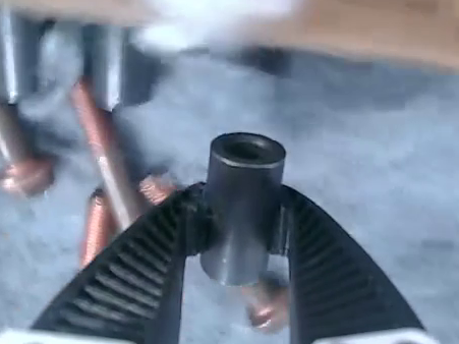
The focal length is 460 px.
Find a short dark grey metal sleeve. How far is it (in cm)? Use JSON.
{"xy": [245, 162], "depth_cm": 10.9}
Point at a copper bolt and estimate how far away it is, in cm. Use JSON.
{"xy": [26, 175], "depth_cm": 15.9}
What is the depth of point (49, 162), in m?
0.164
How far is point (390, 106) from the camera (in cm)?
15.0
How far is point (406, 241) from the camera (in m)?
0.170
